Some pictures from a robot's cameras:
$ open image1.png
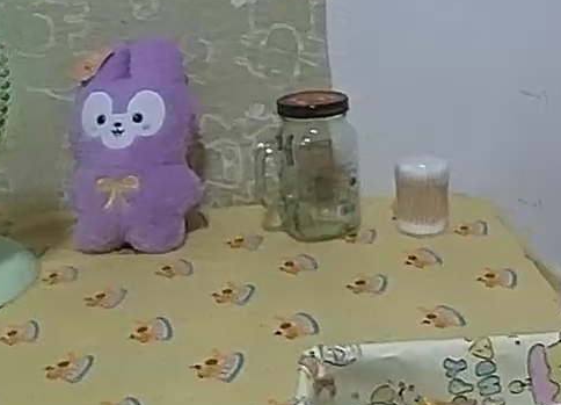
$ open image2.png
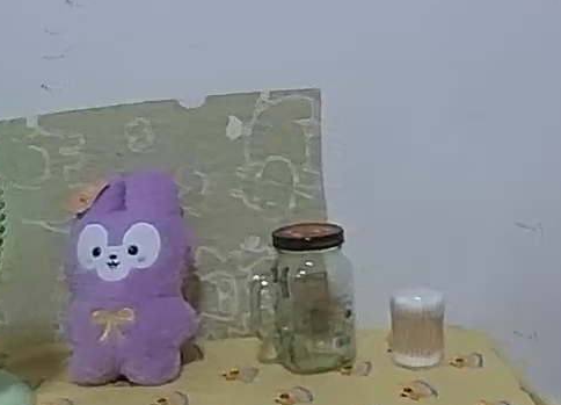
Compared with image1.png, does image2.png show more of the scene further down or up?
Up.
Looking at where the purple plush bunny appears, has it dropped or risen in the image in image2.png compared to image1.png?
Dropped.
